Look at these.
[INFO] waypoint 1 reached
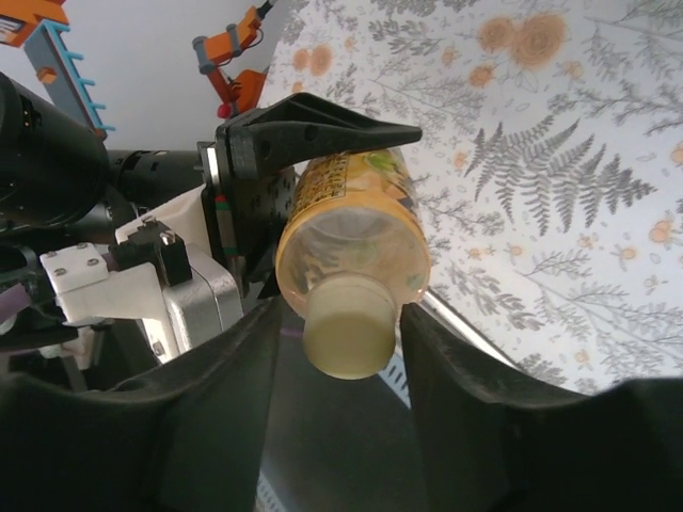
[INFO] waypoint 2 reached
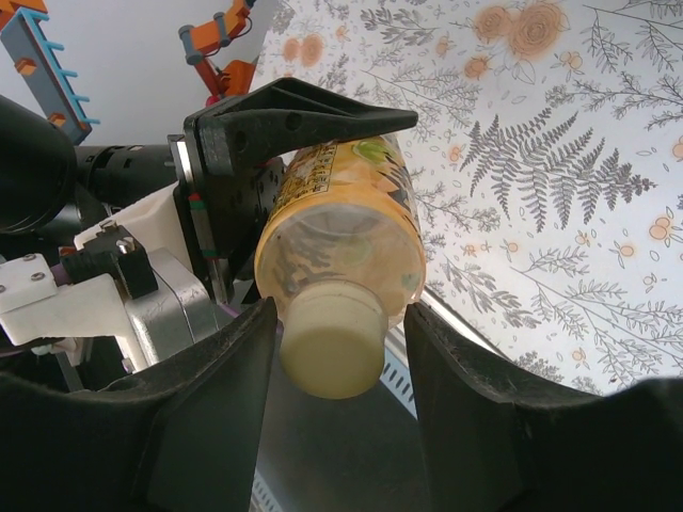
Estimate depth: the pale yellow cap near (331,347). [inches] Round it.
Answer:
5 inches
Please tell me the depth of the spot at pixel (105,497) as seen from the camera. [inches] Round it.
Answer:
2 inches
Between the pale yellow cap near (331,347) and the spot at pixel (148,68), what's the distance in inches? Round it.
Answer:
24 inches
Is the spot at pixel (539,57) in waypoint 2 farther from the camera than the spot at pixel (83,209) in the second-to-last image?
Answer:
yes
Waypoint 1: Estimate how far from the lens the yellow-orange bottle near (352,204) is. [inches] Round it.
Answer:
6 inches
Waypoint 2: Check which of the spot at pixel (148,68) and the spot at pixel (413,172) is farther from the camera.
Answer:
the spot at pixel (148,68)
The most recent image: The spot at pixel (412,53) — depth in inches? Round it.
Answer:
17 inches
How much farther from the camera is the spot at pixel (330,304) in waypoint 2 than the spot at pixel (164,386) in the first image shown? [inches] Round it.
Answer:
2 inches
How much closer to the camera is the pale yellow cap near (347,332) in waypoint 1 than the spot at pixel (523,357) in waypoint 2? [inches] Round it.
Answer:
10 inches
